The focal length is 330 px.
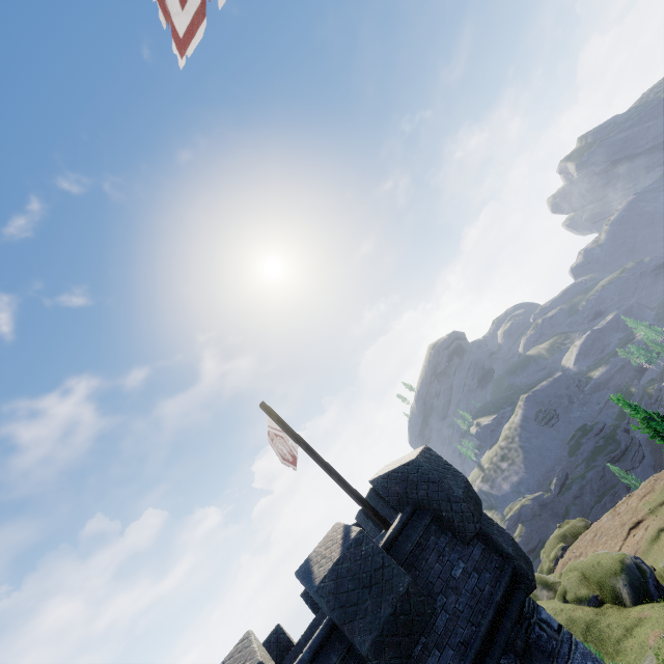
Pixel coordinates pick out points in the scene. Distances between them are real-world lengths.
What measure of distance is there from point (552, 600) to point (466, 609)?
49795 mm

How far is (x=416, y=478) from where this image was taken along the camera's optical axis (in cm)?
739

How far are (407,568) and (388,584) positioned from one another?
2.58 feet

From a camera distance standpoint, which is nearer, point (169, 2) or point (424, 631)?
point (169, 2)

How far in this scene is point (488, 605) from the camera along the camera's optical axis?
20.5 feet

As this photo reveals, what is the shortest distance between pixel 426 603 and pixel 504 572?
1.87 meters

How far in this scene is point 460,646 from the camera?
5855mm

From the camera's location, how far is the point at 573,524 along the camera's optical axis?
60938mm

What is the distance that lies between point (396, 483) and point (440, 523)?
115cm

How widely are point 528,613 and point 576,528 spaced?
73.2m

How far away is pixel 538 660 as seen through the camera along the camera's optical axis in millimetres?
6062

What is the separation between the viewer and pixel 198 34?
2.75 meters

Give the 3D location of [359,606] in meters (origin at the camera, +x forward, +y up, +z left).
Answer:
(5.72, -4.73, -0.47)

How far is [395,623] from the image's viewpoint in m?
5.66

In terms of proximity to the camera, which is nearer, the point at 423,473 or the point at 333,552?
the point at 333,552

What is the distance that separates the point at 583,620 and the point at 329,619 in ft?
141

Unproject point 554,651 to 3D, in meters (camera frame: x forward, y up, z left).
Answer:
(6.27, -6.02, -4.20)

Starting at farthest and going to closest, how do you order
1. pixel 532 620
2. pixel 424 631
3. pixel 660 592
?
1. pixel 660 592
2. pixel 532 620
3. pixel 424 631

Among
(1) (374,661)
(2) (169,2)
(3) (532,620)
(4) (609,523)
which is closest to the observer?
(2) (169,2)

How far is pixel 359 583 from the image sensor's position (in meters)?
5.93

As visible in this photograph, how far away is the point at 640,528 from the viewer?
46.5m

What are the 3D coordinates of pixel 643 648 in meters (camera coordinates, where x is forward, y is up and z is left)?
(25.53, -24.37, -23.98)

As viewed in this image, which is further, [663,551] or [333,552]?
[663,551]
